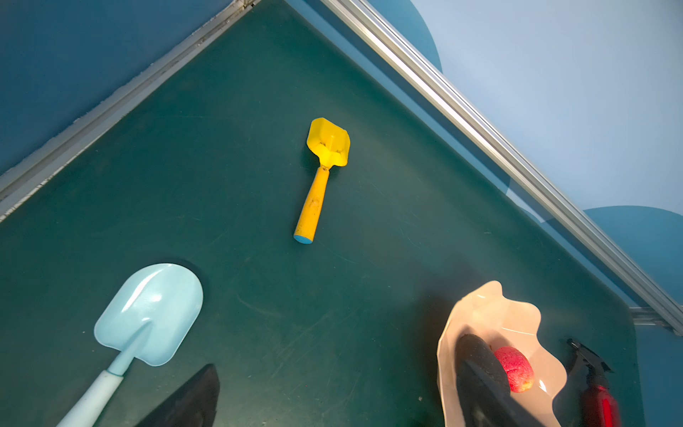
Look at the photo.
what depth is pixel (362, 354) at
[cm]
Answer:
31 cm.
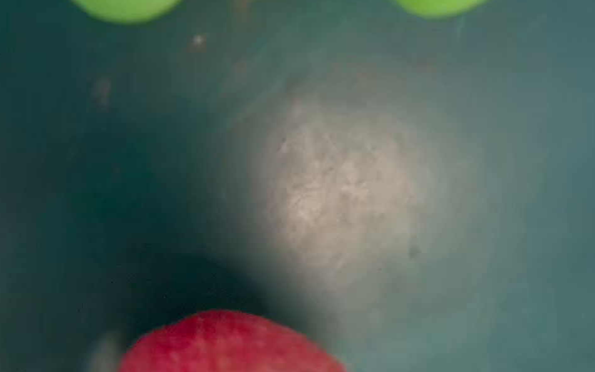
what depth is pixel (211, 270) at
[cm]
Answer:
10 cm.
